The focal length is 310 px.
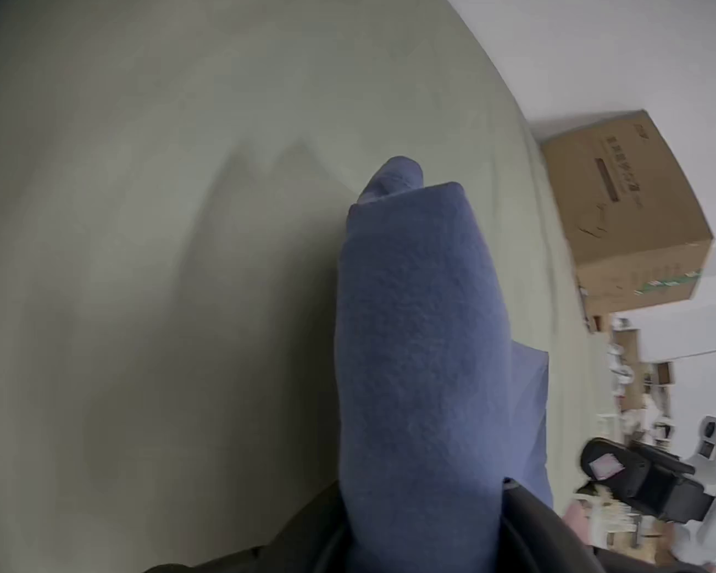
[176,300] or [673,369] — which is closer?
[176,300]

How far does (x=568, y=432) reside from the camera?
0.372 meters

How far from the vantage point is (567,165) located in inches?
37.12

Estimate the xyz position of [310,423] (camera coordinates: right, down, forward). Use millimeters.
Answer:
(-19, 48, 106)

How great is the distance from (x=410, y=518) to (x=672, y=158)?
1283 mm

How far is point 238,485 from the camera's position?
8.1cm

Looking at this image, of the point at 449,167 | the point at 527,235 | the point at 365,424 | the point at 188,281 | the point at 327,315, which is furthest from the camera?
the point at 527,235

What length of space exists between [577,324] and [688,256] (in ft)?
1.686

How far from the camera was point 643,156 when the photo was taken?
2.371ft

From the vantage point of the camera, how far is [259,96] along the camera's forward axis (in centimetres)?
12.7

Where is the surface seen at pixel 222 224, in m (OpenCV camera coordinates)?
(-0.048, -0.022, 0.104)

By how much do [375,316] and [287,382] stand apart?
4.7 centimetres

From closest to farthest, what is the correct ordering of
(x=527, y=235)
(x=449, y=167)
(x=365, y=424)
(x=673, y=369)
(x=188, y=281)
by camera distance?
(x=365, y=424) < (x=188, y=281) < (x=449, y=167) < (x=527, y=235) < (x=673, y=369)

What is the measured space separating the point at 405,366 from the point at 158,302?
0.074m

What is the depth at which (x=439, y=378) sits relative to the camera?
0.233ft

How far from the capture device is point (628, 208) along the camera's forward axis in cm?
72.4

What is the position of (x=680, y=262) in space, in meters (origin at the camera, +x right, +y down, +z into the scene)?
(1.003, -0.135, 0.630)

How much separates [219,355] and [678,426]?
3.520 m

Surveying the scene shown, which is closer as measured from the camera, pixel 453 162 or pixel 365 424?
pixel 365 424

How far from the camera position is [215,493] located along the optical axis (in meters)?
0.075

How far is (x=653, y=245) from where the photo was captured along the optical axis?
0.637 m

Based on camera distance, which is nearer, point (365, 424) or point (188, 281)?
point (365, 424)

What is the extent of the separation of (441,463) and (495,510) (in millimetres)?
21
